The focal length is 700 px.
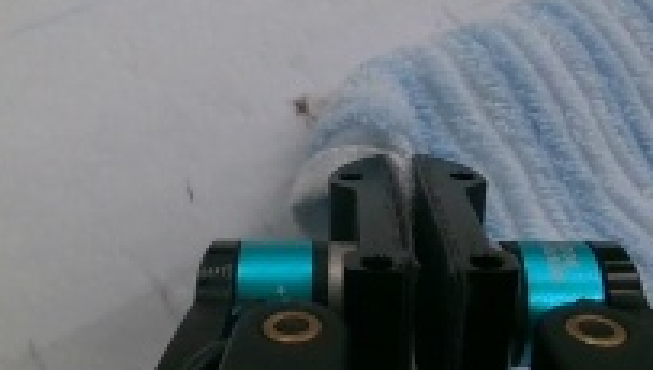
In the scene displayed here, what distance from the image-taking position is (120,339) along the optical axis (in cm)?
10.4

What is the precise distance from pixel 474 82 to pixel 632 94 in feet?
0.116

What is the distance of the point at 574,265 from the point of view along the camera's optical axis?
8.0 cm

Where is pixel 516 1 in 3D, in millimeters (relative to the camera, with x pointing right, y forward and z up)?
(43, 156, 41)

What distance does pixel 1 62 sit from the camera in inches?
4.92

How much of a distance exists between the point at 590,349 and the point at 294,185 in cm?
5.9

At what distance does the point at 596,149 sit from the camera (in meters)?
0.137

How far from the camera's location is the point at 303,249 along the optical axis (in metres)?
0.082

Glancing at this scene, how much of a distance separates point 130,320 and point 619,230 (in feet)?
0.285

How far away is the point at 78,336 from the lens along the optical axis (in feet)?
0.338

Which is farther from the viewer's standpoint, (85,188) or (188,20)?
(188,20)

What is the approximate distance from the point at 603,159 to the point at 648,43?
0.108 ft

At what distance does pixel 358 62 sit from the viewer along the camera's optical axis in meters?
0.139

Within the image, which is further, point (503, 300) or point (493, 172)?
point (493, 172)

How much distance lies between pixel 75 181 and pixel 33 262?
1.5 cm

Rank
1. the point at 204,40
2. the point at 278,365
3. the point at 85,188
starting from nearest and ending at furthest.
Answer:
the point at 278,365, the point at 85,188, the point at 204,40

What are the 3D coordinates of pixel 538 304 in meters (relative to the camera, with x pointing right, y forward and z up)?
(0.024, 0.078, -0.013)

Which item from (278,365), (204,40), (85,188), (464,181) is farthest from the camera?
(204,40)

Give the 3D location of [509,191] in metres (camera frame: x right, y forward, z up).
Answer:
(0.031, 0.117, -0.001)

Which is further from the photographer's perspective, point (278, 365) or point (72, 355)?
point (72, 355)

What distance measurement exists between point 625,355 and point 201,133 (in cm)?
8.1

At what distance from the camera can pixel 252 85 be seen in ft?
0.431

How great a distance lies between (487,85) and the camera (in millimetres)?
136
